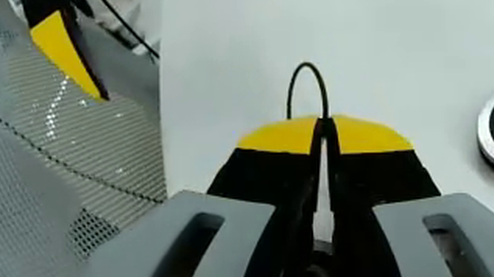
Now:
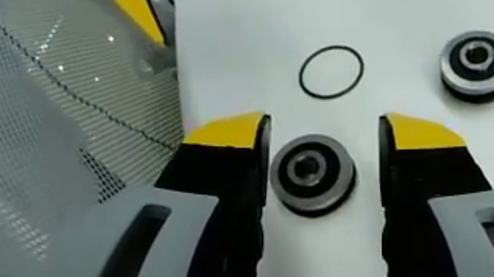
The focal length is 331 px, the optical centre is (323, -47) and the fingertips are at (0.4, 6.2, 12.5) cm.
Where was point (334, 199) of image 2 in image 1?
out of view
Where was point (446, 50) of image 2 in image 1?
[484, 111]
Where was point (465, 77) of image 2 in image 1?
out of view
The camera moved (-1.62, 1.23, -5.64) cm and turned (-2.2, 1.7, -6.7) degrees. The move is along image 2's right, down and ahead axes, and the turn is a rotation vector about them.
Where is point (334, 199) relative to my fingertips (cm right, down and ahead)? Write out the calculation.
In image 1: out of view, so can't triangulate
Depth by eye ≈ 12.1 cm
Right of the camera ≈ 0.5 cm
Down from the camera ≈ 11.3 cm
From the fingertips = (right, down, depth) - fingertips = (0.5, 11.3, 12.1) - (0.4, 6.2, 12.5) = (0.1, 5.1, -0.4) cm
Between the fingers? no
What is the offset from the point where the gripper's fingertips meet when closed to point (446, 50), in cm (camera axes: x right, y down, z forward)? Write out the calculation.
In image 1: (484, 111)
Lens distortion: too large to triangulate
Depth by eye ≈ 17.3 cm
Right of the camera ≈ 7.0 cm
Down from the camera ≈ 5.5 cm
From the fingertips = (right, down, depth) - fingertips = (7.0, 5.5, 17.3) - (0.4, 6.2, 12.5) = (6.6, -0.7, 4.8) cm
Between the fingers? no
